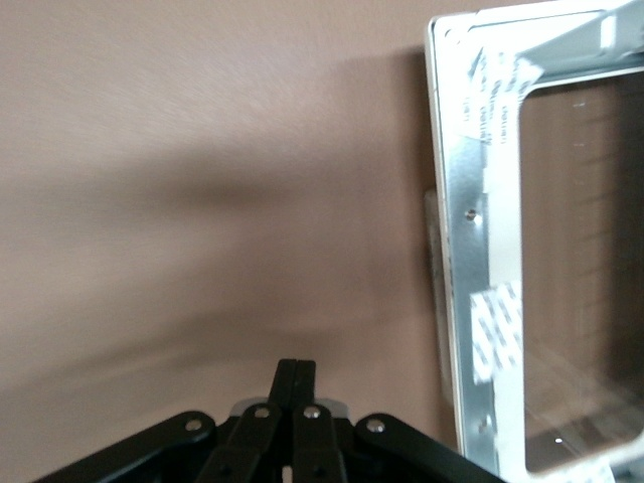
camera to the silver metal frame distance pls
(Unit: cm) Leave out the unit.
17.9
